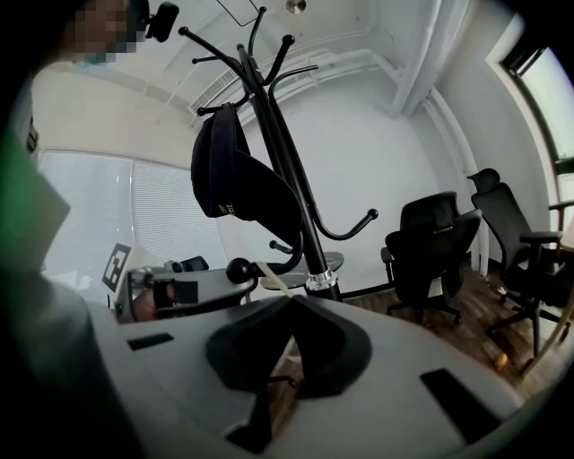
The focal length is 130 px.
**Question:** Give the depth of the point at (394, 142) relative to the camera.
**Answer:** ~119.1 cm.

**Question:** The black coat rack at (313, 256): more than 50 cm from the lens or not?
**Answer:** No.

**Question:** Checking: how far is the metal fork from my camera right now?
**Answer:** Not in the image.

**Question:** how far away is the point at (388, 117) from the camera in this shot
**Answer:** ~116.7 cm.

